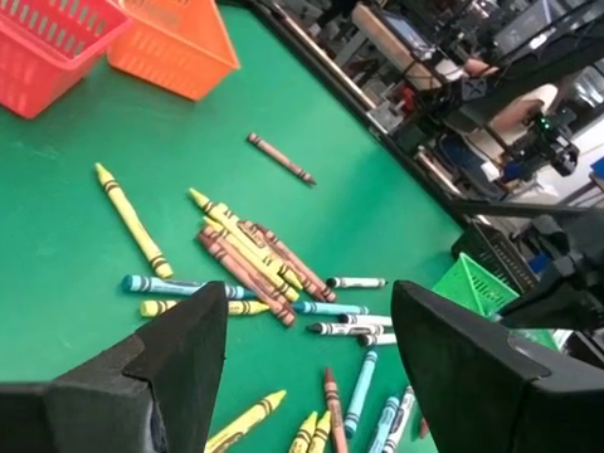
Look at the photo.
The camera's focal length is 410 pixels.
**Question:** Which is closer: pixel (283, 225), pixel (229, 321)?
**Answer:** Pixel (229, 321), I think.

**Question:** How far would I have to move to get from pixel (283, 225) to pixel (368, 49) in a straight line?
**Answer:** approx 173.6 centimetres

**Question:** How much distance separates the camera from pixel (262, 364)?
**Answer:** 24.8 centimetres.

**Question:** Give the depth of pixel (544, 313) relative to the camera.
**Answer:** Somewhere near 41.2 centimetres.

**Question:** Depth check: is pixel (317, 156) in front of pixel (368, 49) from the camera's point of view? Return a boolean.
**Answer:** True

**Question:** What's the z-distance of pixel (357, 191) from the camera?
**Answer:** It's 50.5 centimetres away.

